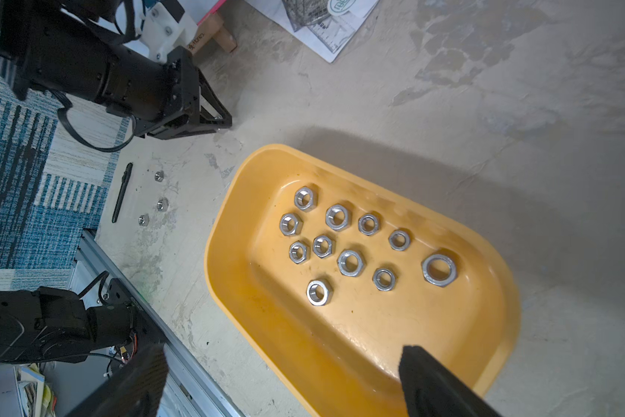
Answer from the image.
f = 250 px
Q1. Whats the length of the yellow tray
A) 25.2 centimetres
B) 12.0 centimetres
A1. A

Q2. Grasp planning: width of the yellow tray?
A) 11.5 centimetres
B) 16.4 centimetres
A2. B

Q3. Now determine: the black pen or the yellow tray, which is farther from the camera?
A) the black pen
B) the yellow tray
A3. A

